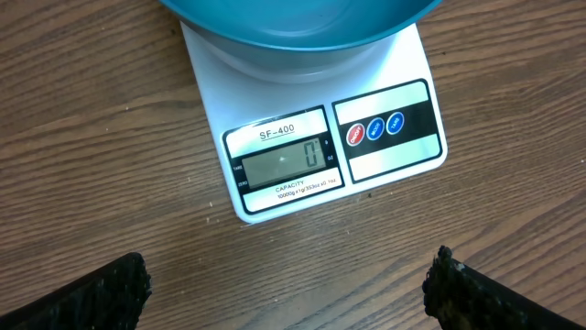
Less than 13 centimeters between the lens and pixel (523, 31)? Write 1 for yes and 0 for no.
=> 0
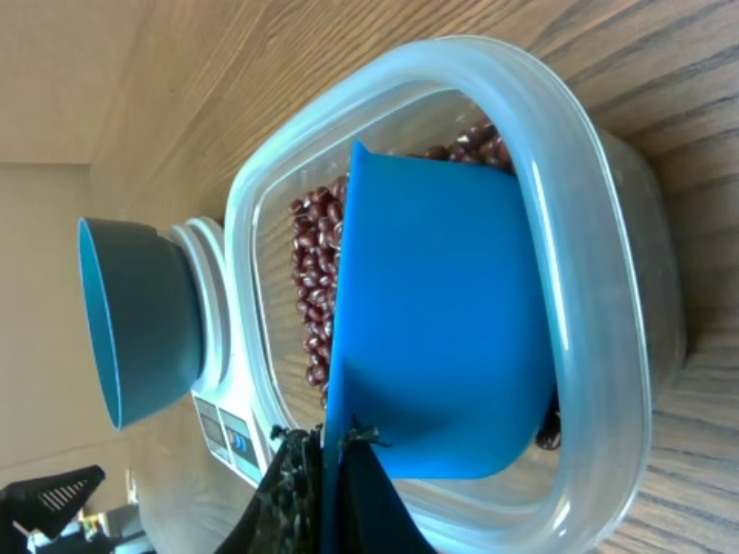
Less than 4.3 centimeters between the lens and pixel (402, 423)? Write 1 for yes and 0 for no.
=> 0
